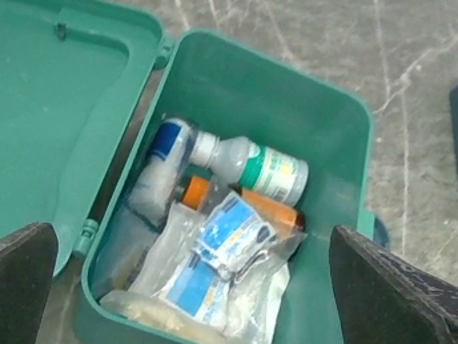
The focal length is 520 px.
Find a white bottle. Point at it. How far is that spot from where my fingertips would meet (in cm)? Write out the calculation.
Where the fingertips would meet: at (216, 238), depth ≈ 14.9 cm
White bottle: at (264, 170), depth ≈ 43.2 cm
Ahead = object depth - fingertip depth = 43.2 - 14.9 = 28.3 cm
Right of the fingertips ≈ 4.2 cm
Down from the fingertips ≈ -2.1 cm
Straight-line distance = √(ahead² + right² + down²) = √(28.3² + 4.2² + (-2.1)²) = 28.7 cm
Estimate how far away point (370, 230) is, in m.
0.340
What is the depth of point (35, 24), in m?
0.383
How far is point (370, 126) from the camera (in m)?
0.383
